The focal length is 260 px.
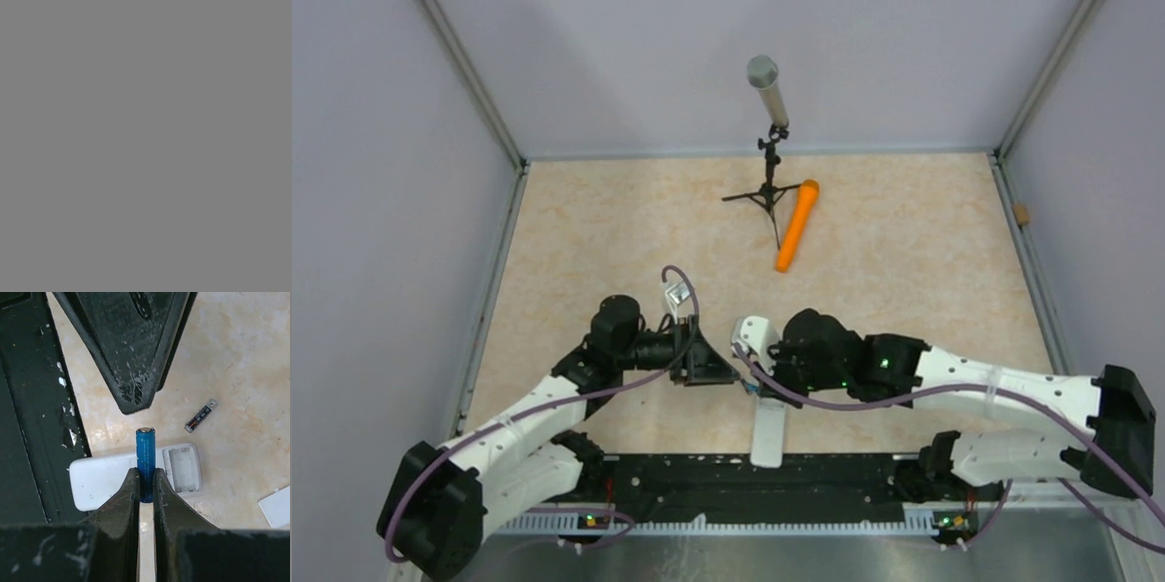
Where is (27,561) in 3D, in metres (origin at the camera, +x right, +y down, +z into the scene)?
(-0.014, 0.015, 0.031)

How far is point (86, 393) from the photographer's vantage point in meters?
0.288

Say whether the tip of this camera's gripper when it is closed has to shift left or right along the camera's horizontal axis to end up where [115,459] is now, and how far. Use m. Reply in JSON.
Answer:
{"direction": "left", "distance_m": 0.032}

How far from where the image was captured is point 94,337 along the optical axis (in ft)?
0.309

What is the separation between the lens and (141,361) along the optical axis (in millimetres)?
95

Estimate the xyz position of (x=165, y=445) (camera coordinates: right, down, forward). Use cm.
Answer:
(2.2, 0.9, 28.2)

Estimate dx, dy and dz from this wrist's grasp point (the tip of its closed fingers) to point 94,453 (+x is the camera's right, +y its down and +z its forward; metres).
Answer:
(-0.057, -0.003, 0.139)

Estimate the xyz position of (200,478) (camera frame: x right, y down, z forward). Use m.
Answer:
(0.059, 0.044, 0.273)

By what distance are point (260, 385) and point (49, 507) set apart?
0.865ft

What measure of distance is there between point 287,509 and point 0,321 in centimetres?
36.8

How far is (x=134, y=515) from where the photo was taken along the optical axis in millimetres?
86

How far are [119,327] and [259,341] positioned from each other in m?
0.231

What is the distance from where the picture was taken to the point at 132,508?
91mm

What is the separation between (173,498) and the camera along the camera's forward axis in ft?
0.326

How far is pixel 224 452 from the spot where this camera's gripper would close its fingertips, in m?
0.152

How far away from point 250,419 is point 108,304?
0.731 feet

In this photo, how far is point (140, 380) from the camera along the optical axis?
0.098 meters

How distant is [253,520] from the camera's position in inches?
10.83

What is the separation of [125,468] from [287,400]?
0.609 feet

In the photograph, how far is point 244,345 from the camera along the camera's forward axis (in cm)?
27.2

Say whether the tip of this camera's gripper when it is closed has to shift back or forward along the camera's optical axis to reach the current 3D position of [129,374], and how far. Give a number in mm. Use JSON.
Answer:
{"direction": "back", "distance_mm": 51}

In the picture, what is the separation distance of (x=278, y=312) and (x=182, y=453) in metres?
0.180
